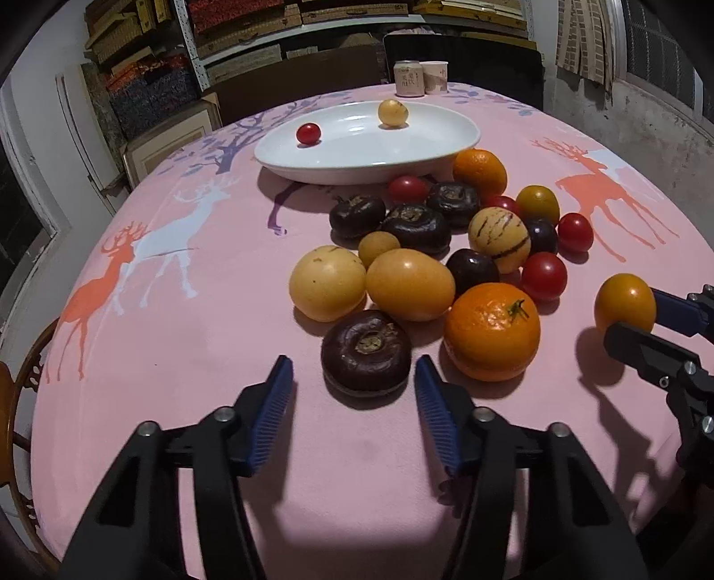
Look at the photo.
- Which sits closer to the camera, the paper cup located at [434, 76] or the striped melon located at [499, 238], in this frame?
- The striped melon
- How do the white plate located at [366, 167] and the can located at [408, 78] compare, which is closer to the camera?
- The white plate
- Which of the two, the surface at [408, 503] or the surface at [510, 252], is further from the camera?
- The surface at [510, 252]
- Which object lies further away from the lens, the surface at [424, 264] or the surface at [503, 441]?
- The surface at [424, 264]
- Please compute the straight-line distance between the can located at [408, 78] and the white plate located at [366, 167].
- ~47.1 centimeters
